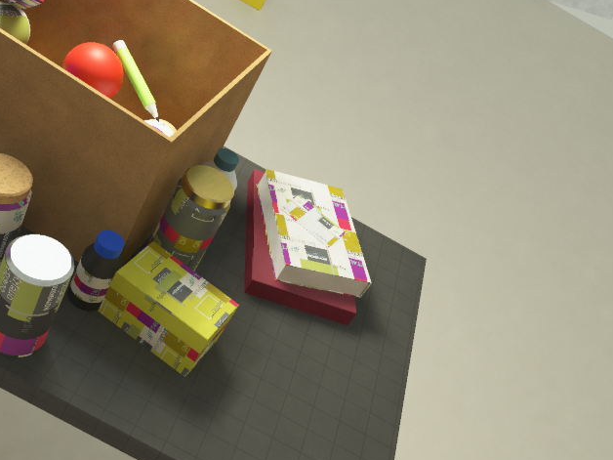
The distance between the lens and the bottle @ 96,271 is 0.854 m.
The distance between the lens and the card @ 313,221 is 1.113 m.
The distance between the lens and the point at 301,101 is 2.791 m.
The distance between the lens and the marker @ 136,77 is 1.046 m.
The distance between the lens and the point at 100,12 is 1.103 m.
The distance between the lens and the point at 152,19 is 1.083 m.
